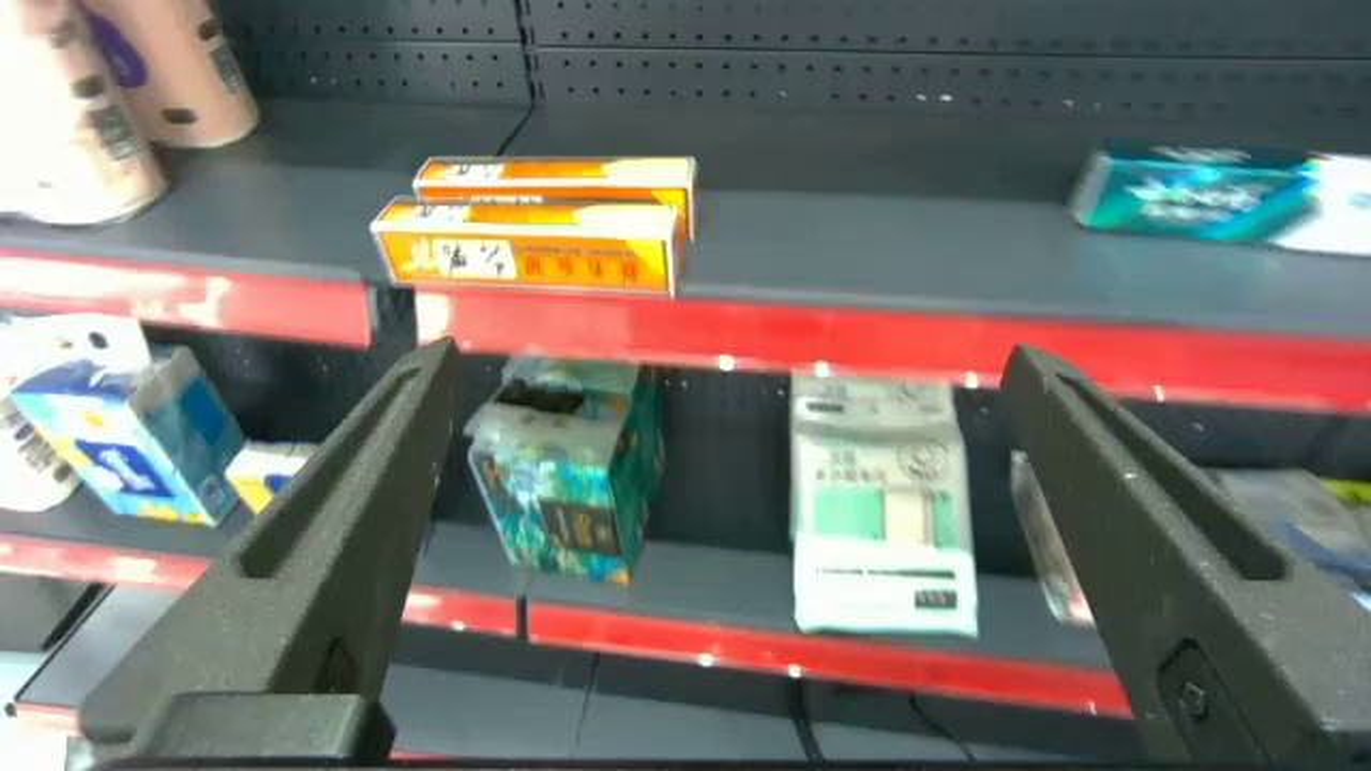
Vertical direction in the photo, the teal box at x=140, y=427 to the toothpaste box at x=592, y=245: up.
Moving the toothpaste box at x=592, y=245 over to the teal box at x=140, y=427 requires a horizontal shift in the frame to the left.
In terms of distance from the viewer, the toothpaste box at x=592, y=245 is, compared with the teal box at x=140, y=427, closer.
